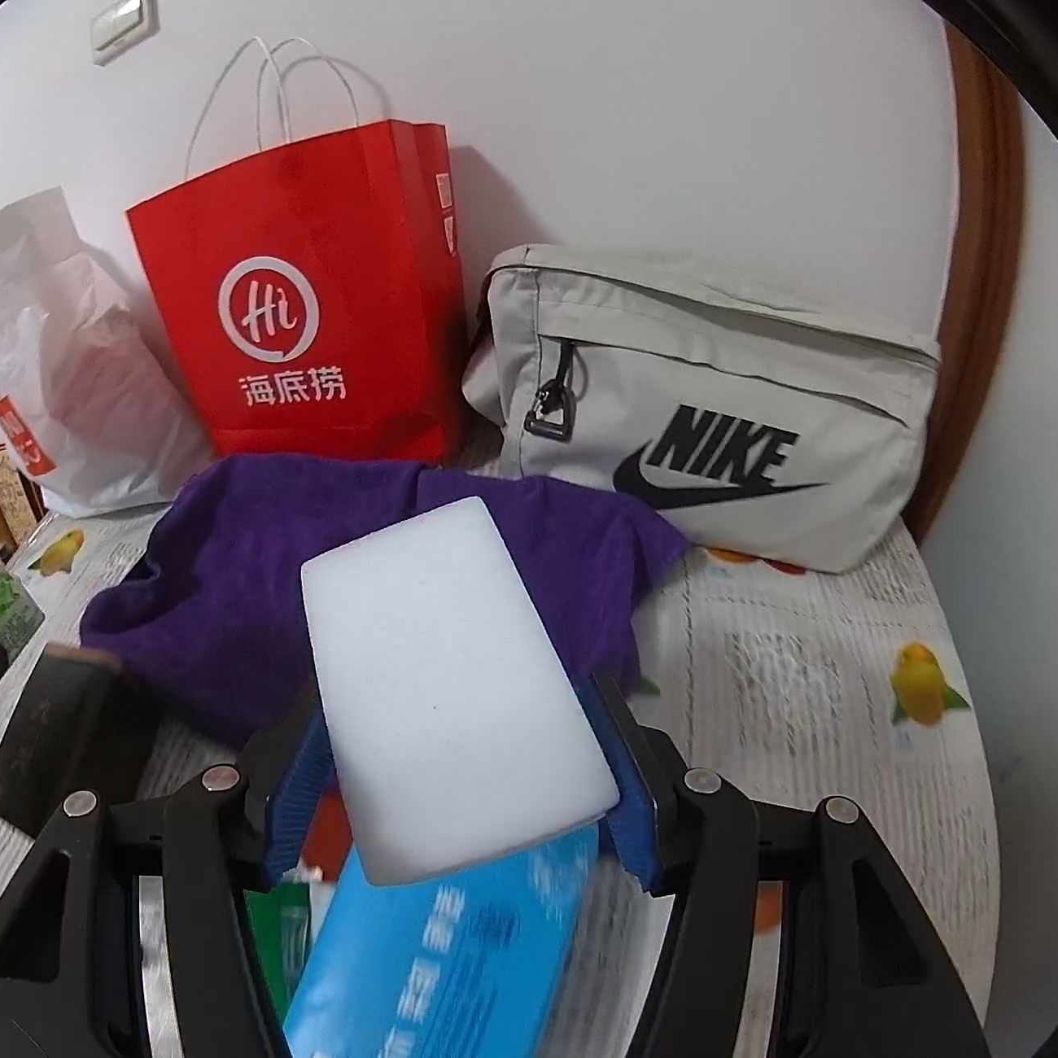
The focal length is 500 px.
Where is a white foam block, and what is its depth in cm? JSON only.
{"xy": [467, 754], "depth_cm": 9.0}
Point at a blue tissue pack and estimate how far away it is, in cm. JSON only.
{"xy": [444, 968], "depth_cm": 12.3}
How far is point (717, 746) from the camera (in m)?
0.222
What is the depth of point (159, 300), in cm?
31.4
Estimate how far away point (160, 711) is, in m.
0.255
